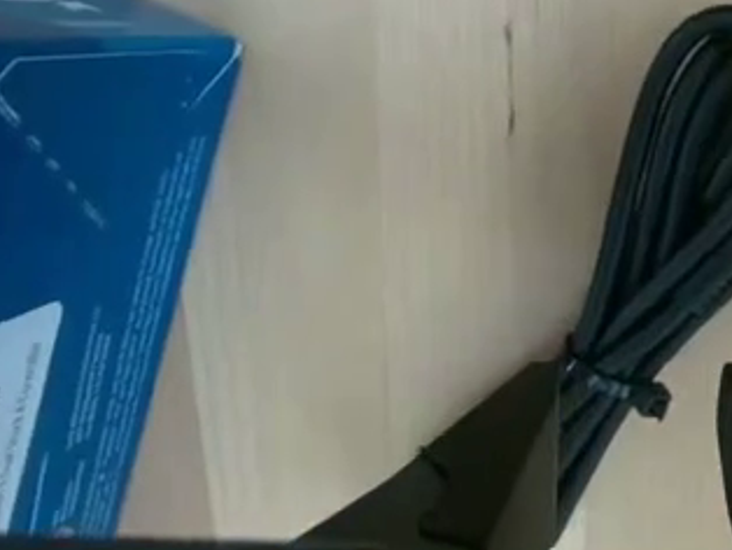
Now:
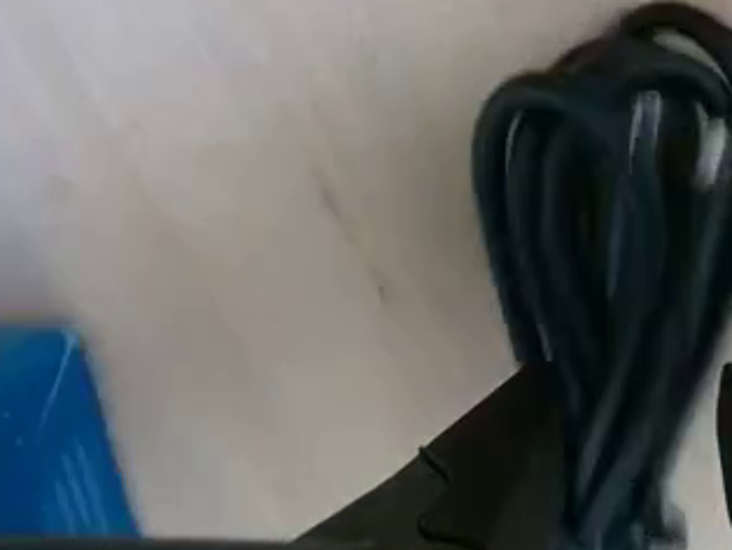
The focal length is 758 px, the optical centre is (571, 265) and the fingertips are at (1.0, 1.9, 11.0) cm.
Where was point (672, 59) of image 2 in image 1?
out of view
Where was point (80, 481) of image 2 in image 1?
[191, 164]
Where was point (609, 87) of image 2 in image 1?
out of view
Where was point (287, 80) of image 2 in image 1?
out of view
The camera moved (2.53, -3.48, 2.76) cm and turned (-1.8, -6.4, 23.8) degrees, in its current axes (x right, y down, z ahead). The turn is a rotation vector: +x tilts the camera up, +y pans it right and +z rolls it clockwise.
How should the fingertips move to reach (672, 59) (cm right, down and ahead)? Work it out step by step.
In image 1: out of view, so can't triangulate
Depth ≈ 10.5 cm
Right of the camera = (x - centre x) · depth / focal length = (672 - 571) · 10.5 / 758 = 1.4 cm
Down from the camera = (y - centre y) · depth / focal length = (59 - 265) · 10.5 / 758 = -2.9 cm
Offset = (right, down, depth) - fingertips = (1.4, -2.9, 10.5) - (1.0, 1.9, 11.0) = (0.4, -4.8, -0.5) cm
Would closing now pinch that exact spot? no
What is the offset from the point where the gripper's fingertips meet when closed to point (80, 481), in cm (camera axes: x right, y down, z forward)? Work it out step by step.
In image 1: (191, 164)
Lens distortion: small
Corrected for the turn = (191, 164) rotated by (1.8, 6.4, -23.8) degrees = (277, 284)
Parallax in x = 277 - 80 = 197 px
Pixels from centre = 277 - 571 = -294 px
Depth = (focal length · move right - pixels from centre · move ahead) / parallax = (758 · 2.53 - (-294) · 2.76) / 197 = (1917.74 - (-811.44)) / 197 = 2729.18 / 197 = 13.9 cm
Right of the camera = (x - centre x) · depth / focal length = (80 - 571) · 13.9 / 758 = -9.0 cm
Down from the camera = (y - centre y) · depth / focal length = (481 - 265) · 13.9 / 758 = 4.0 cm
Offset = (right, down, depth) - fingertips = (-9.0, 4.0, 13.9) - (1.0, 1.9, 11.0) = (-10.0, 2.1, 2.9) cm
Would closing now pinch that exact spot? no
